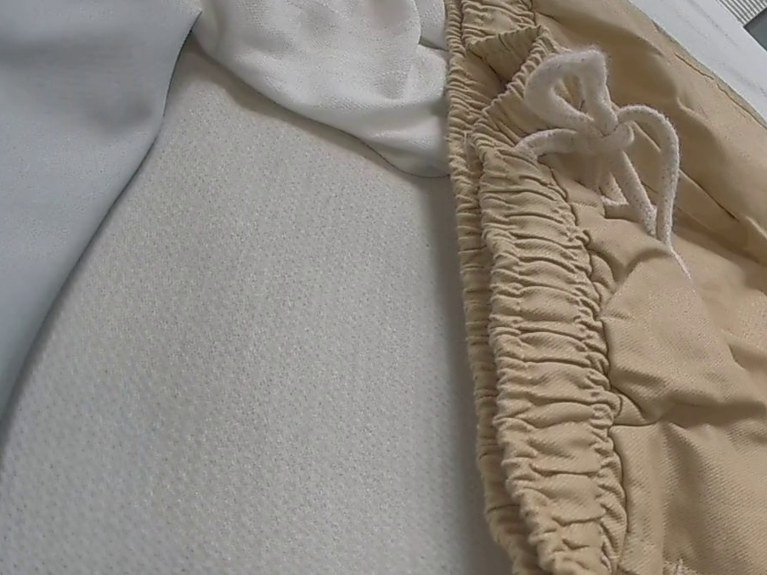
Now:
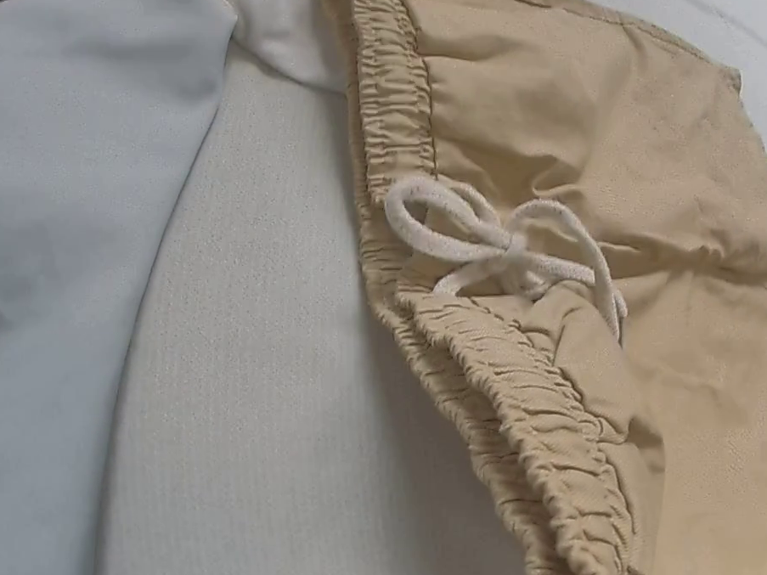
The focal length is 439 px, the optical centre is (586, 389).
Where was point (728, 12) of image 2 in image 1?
out of view
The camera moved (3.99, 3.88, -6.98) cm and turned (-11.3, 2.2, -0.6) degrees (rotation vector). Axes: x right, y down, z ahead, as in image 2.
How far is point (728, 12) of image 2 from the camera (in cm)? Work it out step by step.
Match in image 1: out of view, so can't triangulate
Depth ≈ 53.9 cm
